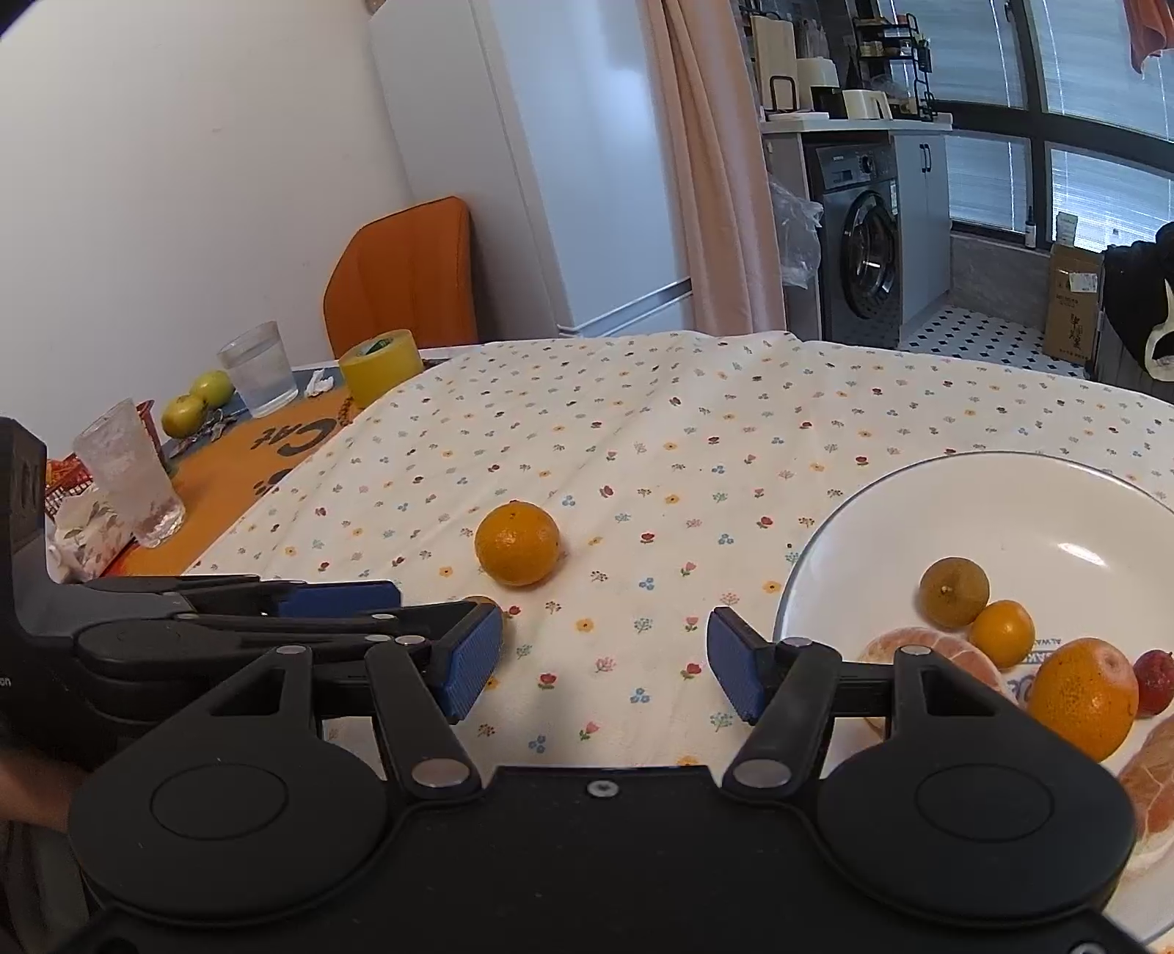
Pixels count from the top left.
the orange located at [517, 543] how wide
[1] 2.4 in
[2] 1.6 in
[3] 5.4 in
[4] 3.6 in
[2] 1.6 in
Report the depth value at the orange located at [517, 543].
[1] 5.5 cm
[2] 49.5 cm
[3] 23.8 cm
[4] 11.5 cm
[3] 23.8 cm
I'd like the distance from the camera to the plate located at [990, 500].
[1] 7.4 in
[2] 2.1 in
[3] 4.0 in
[1] 7.4 in
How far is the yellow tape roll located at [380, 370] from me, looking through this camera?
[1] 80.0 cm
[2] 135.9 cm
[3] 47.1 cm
[3] 47.1 cm
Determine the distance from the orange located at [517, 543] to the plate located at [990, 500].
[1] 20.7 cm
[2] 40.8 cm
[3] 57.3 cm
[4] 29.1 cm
[1] 20.7 cm
